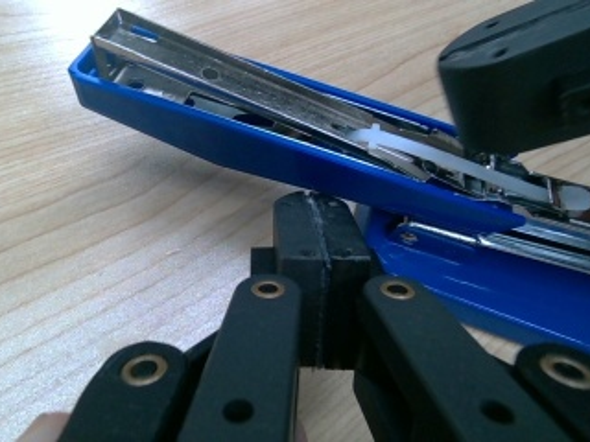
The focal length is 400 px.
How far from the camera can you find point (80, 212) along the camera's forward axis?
0.363 feet

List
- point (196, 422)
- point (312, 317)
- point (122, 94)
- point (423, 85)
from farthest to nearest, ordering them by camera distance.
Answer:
1. point (423, 85)
2. point (122, 94)
3. point (312, 317)
4. point (196, 422)

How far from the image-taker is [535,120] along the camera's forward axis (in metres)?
0.080

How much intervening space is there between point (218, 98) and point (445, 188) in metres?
0.059

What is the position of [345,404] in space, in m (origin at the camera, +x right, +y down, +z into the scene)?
(0.012, 0.045, 0.098)

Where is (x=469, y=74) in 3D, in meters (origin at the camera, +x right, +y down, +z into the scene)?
(0.033, -0.028, 0.078)

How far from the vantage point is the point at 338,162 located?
90 mm

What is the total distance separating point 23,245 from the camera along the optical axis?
0.102m

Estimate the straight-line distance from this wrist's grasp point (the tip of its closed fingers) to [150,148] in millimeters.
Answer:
57

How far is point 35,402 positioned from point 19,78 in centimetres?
10.9

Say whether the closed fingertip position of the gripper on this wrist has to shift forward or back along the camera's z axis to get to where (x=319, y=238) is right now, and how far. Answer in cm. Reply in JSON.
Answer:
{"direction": "back", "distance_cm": 4.3}

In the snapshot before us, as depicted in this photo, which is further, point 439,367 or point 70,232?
point 70,232

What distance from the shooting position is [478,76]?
0.077 m

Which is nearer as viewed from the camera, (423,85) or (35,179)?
(35,179)

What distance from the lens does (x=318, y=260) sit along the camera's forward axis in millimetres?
61

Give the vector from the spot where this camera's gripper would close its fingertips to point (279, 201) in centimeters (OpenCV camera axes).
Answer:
(-0.6, -0.6, -2.5)

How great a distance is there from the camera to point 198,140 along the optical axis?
9.7 cm

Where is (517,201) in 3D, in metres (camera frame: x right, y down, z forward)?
(0.053, -0.005, 0.100)

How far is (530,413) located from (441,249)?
0.253ft

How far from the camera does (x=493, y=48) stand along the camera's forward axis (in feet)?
0.258

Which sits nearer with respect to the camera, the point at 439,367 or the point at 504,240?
the point at 439,367

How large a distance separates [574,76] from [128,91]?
9.0 cm

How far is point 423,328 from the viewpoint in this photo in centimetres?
4.6

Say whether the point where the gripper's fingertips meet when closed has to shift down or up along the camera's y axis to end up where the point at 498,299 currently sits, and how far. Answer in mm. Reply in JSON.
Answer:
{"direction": "down", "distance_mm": 19}

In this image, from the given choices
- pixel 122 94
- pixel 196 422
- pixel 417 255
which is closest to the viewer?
pixel 196 422

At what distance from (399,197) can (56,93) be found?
11.8 centimetres

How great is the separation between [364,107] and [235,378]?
8.3 centimetres
